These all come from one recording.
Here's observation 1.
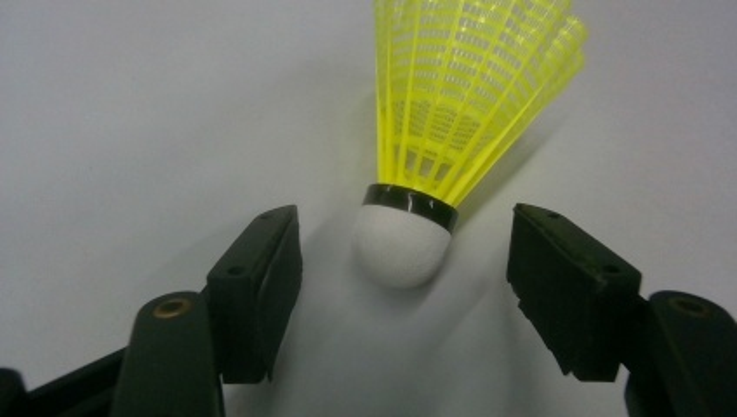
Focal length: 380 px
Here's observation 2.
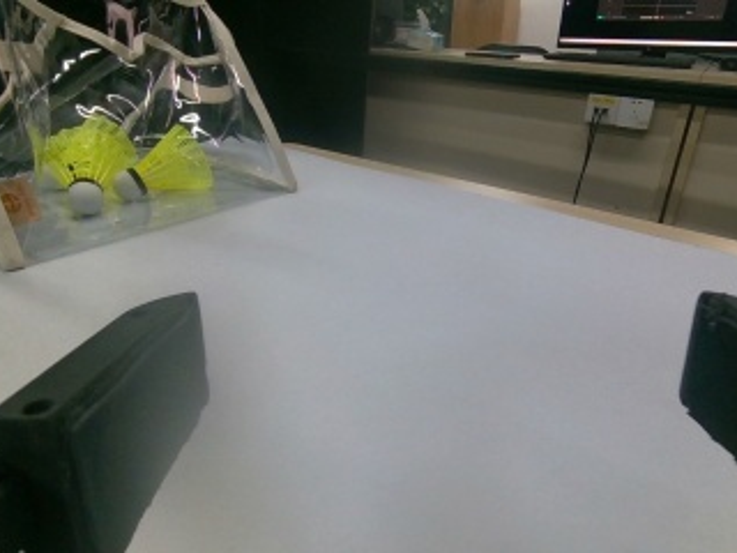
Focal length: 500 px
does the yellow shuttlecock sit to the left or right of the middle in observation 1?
right
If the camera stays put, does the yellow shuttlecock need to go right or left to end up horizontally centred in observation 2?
right
